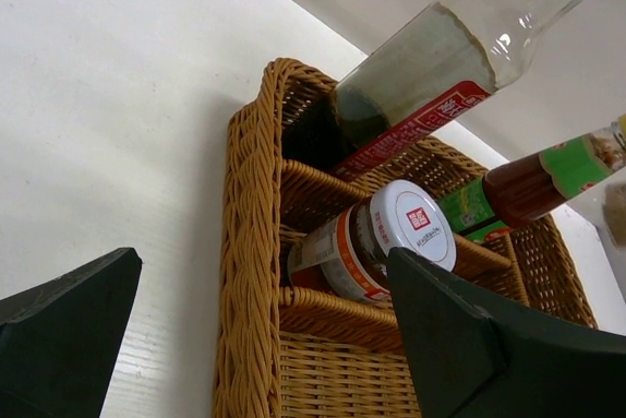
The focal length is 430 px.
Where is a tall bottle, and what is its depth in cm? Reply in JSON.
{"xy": [468, 46], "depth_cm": 22.2}
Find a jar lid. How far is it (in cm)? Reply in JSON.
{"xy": [409, 221], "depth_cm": 23.8}
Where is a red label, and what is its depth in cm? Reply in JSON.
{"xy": [468, 94], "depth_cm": 23.2}
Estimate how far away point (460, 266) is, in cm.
38.8
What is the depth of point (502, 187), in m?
0.332
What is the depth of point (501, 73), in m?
0.224
